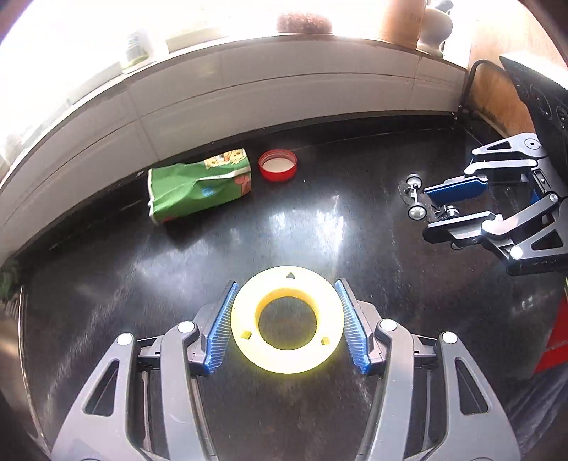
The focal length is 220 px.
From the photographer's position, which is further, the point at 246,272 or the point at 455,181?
the point at 246,272

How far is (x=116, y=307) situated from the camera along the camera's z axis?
186mm

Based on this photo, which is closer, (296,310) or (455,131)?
(296,310)

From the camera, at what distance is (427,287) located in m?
0.192

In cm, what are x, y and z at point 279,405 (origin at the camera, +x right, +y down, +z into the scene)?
(-0.5, 14.9, 14.1)

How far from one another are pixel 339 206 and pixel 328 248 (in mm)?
59

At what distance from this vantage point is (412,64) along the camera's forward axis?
243 mm

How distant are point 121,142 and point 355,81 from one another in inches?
13.35

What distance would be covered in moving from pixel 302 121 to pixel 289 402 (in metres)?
0.340

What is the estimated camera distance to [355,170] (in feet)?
0.944

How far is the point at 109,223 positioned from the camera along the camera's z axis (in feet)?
0.829

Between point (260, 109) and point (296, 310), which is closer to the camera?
point (296, 310)

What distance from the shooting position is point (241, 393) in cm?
14.7

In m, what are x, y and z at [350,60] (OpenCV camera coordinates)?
(0.092, -0.238, 0.226)

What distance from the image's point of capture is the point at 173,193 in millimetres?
217

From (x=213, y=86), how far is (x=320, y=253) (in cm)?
22.8

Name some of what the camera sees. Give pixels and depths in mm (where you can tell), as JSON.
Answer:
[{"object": "crumpled green carton", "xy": [199, 186], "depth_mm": 228}, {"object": "white tiled wall", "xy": [248, 92], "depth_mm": 232}, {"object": "red lid", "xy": [278, 164], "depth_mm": 278}, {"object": "black counter", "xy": [319, 220], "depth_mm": 243}, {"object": "wooden board", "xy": [497, 95]}, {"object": "yellow plastic ring", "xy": [287, 325]}]

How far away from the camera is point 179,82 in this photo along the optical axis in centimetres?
18.5
